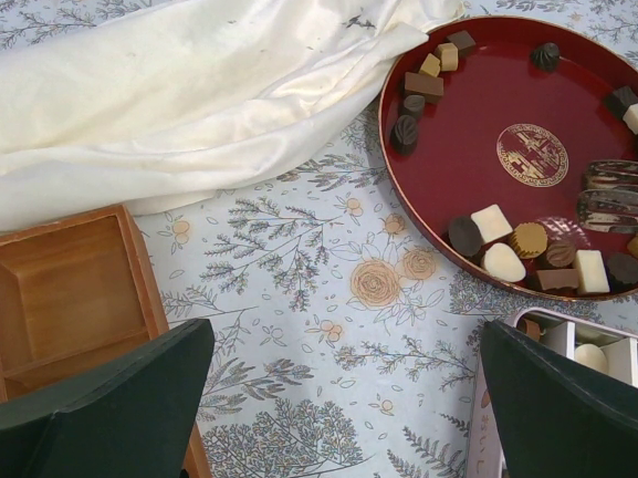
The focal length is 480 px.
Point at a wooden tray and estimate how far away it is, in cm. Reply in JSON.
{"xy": [28, 305], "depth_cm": 32.5}
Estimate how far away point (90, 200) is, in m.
0.308
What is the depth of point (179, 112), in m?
0.376
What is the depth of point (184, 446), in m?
0.126
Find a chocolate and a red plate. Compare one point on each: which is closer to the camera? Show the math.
Chocolate: at (467, 242), depth ~ 37.4 cm
Red plate: at (509, 104), depth ~ 45.8 cm
Comparison: 37.4 < 45.8
Closer: chocolate
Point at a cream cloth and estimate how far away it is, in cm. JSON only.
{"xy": [167, 106], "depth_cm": 37.1}
